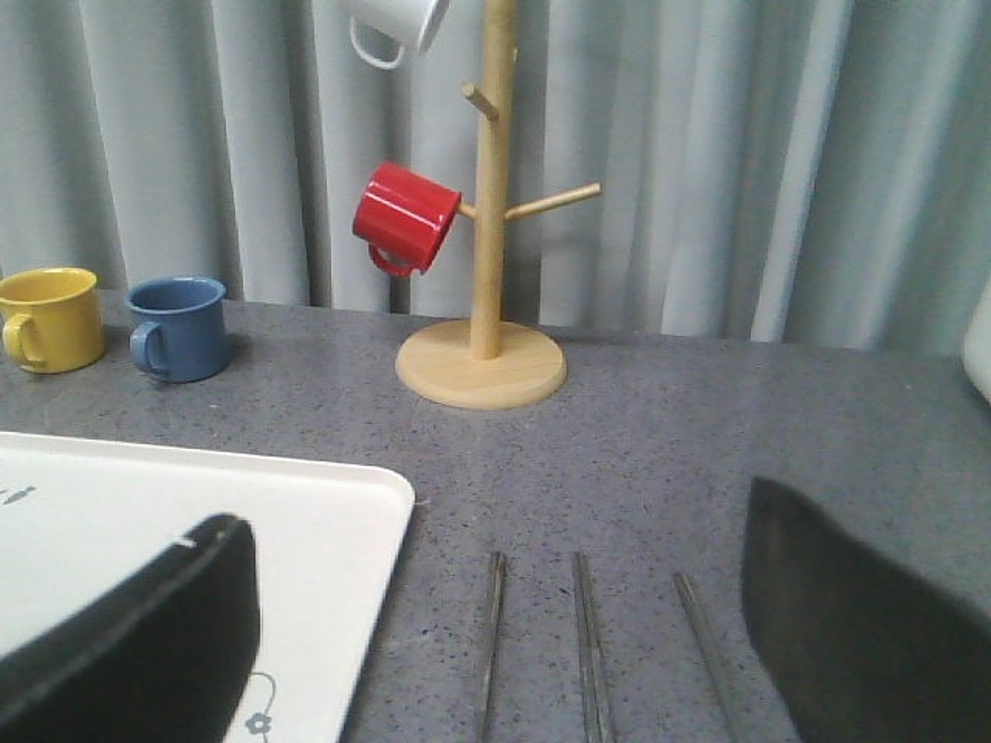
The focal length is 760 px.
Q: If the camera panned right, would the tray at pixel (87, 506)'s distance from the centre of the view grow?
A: Yes.
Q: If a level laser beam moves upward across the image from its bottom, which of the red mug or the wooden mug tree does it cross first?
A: The wooden mug tree.
